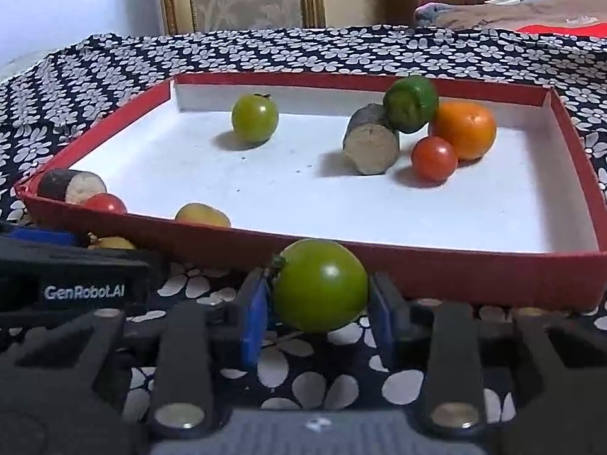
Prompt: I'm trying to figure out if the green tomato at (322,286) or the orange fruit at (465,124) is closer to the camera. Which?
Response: The green tomato.

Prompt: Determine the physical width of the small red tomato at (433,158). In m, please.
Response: 0.027 metres.

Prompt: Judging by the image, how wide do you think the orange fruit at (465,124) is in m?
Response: 0.042 metres.

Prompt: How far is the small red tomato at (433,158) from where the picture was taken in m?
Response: 0.267 metres.

